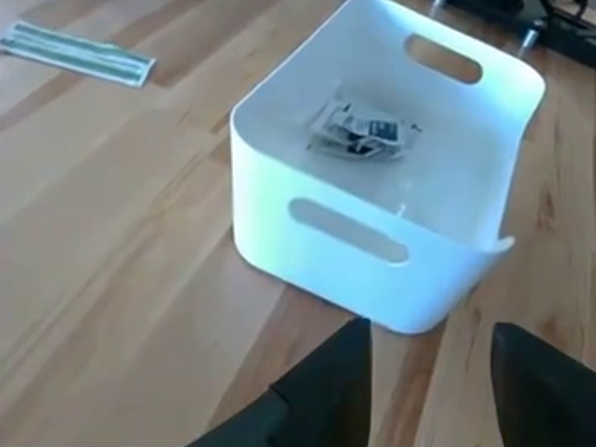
camera proximity point [533, 397] vs point [498, 144] = Point [533, 397].
viewer distance to the tray at [422, 118] = 397 millimeters.
viewer distance to point [379, 69] = 389 millimeters.
depth of point [293, 258] = 274 millimeters.
point [251, 218] camera depth = 267 millimeters.
